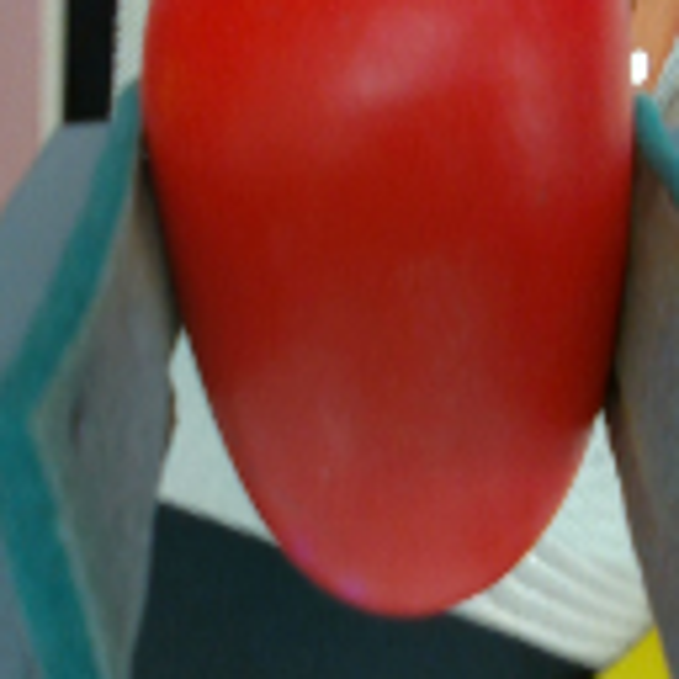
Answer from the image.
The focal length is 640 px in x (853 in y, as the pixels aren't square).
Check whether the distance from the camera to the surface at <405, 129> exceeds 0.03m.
Yes.
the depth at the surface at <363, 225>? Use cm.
Looks like 5.7cm.
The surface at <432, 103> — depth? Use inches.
2.1in, roughly.
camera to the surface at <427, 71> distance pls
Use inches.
That's 2.1in.
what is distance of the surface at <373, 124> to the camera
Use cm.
5.4cm.
